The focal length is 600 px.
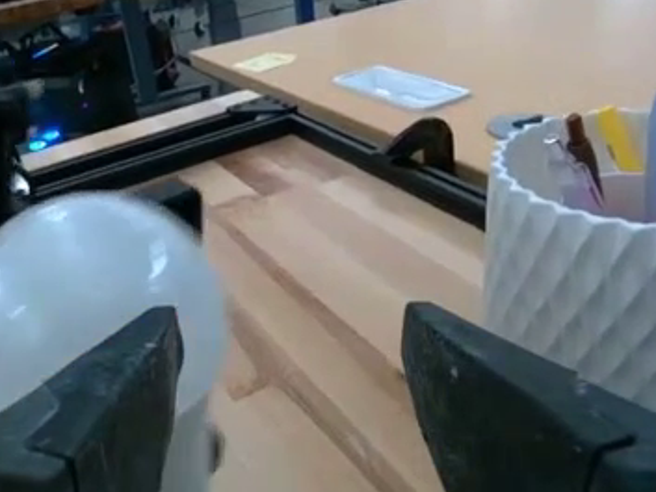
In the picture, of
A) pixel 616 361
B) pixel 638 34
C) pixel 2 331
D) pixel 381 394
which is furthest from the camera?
pixel 638 34

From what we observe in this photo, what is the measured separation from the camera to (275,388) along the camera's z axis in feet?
1.086

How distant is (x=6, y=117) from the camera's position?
0.507ft

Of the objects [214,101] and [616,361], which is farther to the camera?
[214,101]

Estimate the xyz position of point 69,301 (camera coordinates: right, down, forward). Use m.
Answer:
(-0.047, 0.010, 0.106)

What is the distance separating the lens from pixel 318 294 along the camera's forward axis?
0.405m

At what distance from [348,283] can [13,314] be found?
1.045ft

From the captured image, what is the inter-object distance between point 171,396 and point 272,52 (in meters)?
0.977

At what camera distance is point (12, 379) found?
101mm

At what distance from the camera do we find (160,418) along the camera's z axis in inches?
3.50

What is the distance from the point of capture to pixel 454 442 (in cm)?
9.2

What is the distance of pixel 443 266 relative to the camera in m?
0.424

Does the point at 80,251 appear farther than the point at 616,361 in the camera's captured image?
No

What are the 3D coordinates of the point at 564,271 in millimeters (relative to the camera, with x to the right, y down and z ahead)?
(87, 10, 244)

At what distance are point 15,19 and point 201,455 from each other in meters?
2.098

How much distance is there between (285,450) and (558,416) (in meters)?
0.243

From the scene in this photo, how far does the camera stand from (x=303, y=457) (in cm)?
29.0

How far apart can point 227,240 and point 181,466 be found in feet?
1.152

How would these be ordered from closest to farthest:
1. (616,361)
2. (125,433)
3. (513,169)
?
(125,433) < (616,361) < (513,169)

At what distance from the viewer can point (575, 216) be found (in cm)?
23.1

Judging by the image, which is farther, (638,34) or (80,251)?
(638,34)

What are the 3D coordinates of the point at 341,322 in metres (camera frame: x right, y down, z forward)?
(0.006, 0.047, 0.378)

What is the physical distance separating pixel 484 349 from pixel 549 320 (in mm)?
184
